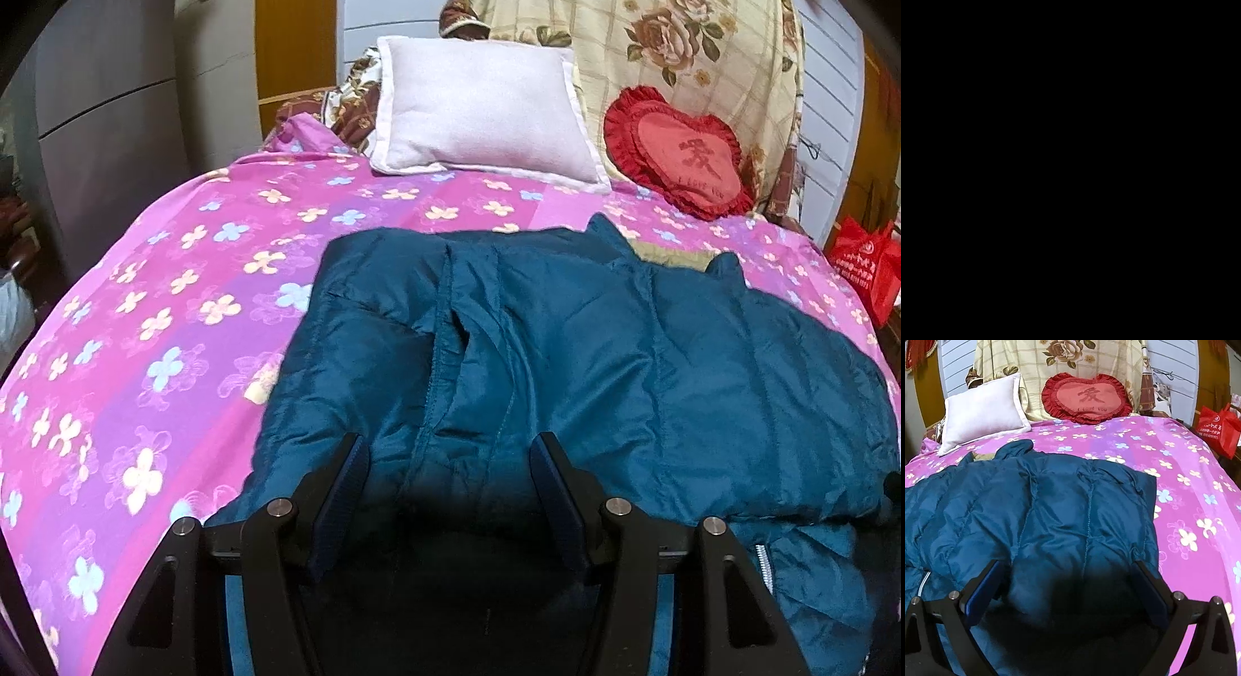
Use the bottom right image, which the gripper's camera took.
> Estimate depth: point x=1138, y=515.
A: 0.06 metres
B: 0.22 metres
C: 0.09 metres
D: 0.14 metres
D
> What distance separates the jacket located at x=1033, y=505 from point x=1194, y=546?
A: 0.56 metres
B: 0.14 metres
C: 0.22 metres
D: 0.35 metres
C
> Looking at this photo, is point x=1013, y=543 or the jacket located at x=1033, y=505 farther from where the picture was taken?
A: point x=1013, y=543
B: the jacket located at x=1033, y=505
B
> I need to know which of point x=1168, y=501 and point x=1194, y=546 is farther from the camera.
A: point x=1194, y=546
B: point x=1168, y=501
B
> Give an estimate of the distance between point x=1168, y=501 and point x=954, y=463.
A: 0.58 metres
B: 0.34 metres
A
> I want to know how far point x=1158, y=559 is from the camera.
A: 0.06 metres
B: 0.12 metres
B
